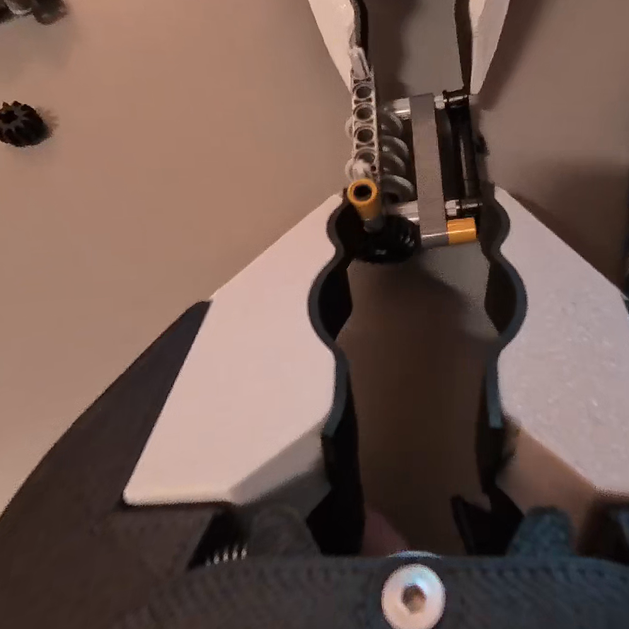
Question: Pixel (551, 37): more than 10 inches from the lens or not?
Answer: No

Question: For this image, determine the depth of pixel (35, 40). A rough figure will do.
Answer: 7 inches

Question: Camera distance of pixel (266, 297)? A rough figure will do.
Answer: 4 inches

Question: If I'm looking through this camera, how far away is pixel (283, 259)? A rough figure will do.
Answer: 4 inches

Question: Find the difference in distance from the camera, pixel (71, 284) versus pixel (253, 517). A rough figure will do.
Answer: 4 inches

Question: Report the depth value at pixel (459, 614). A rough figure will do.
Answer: 2 inches

